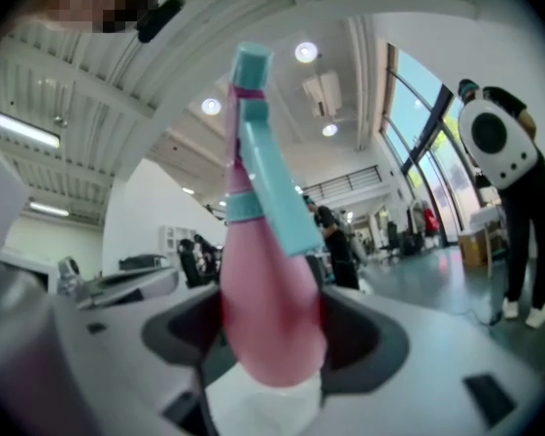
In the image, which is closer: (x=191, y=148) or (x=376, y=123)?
(x=376, y=123)

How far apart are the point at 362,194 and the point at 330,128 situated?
270.9cm

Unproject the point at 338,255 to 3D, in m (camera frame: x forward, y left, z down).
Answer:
(1.699, -0.817, 0.469)

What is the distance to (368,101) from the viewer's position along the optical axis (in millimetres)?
3364

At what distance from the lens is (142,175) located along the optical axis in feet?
9.338

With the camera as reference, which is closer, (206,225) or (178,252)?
(178,252)

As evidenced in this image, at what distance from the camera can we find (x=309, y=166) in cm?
617.9

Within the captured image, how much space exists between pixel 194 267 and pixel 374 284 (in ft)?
10.246

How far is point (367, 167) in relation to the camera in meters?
5.096

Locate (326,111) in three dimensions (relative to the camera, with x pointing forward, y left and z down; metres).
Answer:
(4.073, -1.821, -3.544)

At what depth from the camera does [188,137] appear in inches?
195.98

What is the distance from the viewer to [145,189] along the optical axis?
9.393 ft

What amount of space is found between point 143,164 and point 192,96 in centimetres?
320.1

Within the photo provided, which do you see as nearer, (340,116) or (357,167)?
(340,116)

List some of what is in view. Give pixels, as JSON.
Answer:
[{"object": "teal trigger", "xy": [270, 191]}]

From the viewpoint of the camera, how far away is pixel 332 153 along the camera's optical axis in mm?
5778

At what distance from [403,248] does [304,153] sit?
17.470ft

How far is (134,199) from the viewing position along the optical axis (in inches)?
100.15
